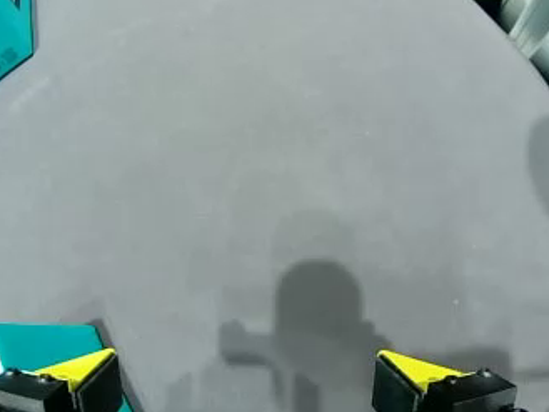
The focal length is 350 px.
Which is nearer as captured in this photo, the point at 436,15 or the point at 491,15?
the point at 436,15

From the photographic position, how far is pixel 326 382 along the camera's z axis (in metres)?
0.266

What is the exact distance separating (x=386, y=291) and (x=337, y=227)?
7.0cm

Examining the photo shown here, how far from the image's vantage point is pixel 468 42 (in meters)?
0.376

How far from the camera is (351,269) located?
0.295m

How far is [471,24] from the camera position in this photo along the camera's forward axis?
38.7 centimetres

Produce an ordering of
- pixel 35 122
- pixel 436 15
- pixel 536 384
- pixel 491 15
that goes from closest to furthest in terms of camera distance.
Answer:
pixel 536 384, pixel 35 122, pixel 436 15, pixel 491 15

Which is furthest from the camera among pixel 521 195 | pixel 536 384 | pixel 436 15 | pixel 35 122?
pixel 436 15

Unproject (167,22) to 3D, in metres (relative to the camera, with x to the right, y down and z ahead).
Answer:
(-0.133, -0.236, 0.393)

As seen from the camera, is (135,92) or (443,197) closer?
(443,197)

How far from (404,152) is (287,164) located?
116mm

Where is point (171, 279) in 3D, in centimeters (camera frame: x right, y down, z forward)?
(-9.1, 6.4, 29.6)

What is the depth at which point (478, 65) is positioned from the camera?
36.3cm

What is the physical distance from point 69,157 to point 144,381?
246 millimetres

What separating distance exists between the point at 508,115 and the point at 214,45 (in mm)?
352

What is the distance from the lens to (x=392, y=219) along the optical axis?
0.308 metres

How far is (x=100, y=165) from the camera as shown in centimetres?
33.3

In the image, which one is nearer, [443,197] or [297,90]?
[443,197]

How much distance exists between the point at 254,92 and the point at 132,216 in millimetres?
173

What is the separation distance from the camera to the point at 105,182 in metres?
0.327

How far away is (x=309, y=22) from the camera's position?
1.259ft

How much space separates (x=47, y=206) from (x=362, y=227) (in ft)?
1.051

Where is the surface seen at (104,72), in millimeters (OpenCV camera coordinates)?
(-204, -166, 373)
